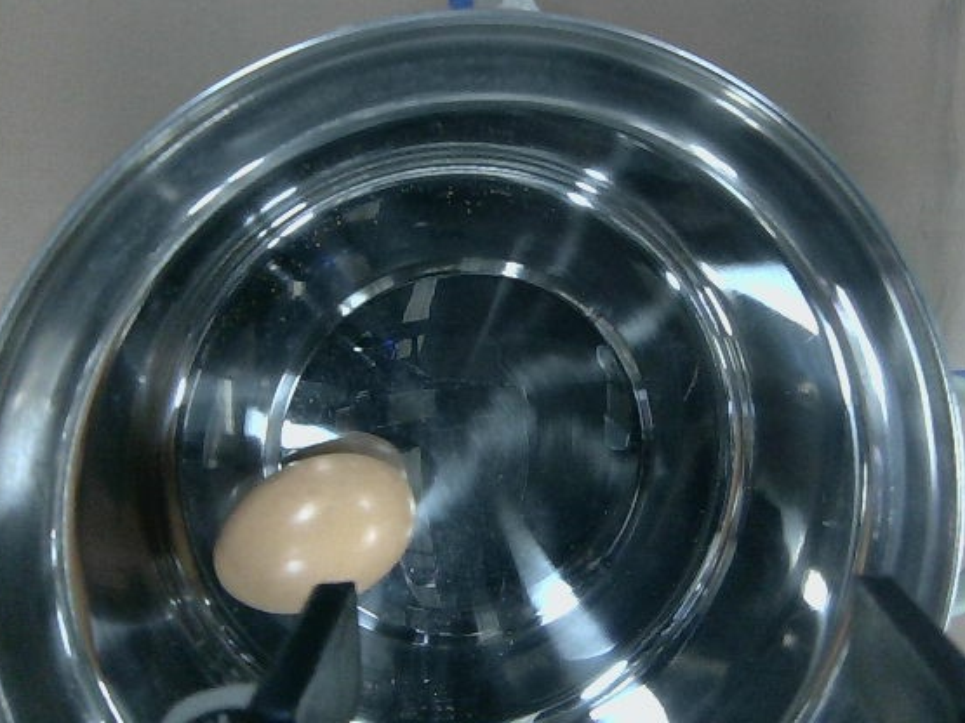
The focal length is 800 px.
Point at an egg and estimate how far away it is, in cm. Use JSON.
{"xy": [331, 518], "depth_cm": 25.7}
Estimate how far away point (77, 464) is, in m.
0.18
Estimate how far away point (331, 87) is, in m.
0.19
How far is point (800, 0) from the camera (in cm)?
34.8
